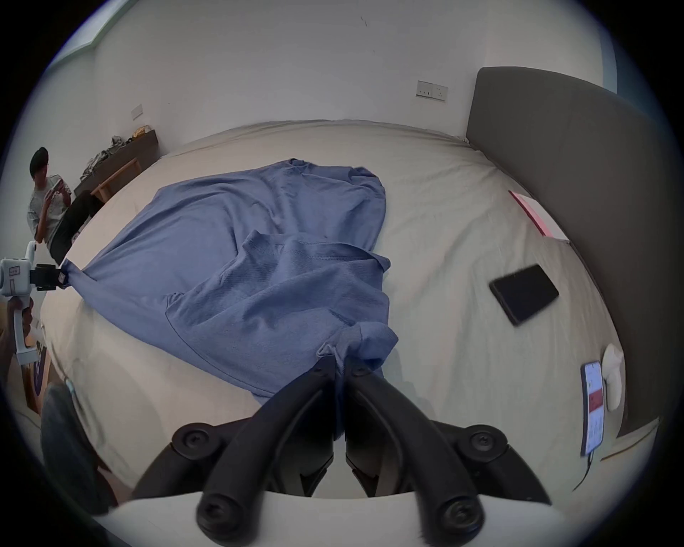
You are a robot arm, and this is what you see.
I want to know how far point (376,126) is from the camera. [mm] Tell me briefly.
The depth at point (376,126) is 830 millimeters.
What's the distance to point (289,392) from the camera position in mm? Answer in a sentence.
From the viewpoint of this photo, point (289,392) is 72 millimeters away.
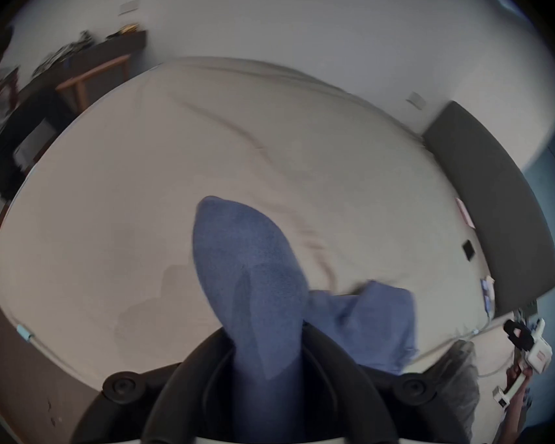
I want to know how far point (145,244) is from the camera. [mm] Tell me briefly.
The depth at point (145,244) is 224 millimeters.
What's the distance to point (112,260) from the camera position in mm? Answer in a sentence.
From the viewpoint of this photo, point (112,260) is 194 millimeters away.
